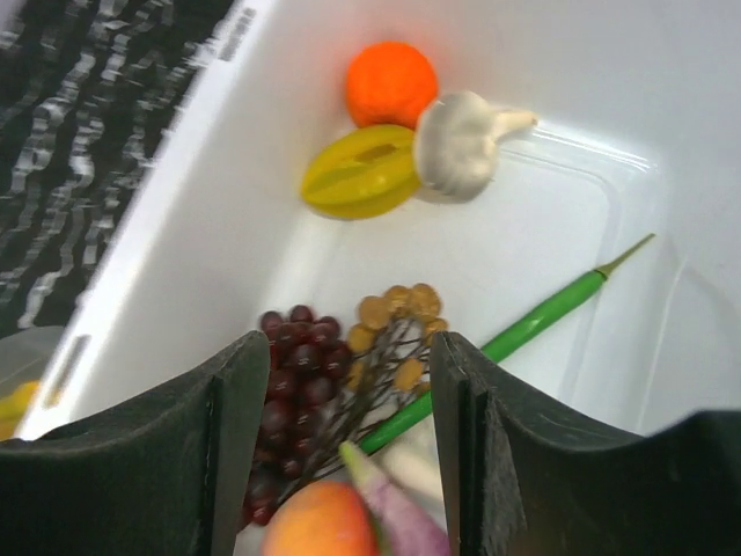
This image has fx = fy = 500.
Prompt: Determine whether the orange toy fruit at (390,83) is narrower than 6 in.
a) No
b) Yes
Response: b) Yes

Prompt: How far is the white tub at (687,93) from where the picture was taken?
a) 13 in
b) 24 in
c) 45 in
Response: a) 13 in

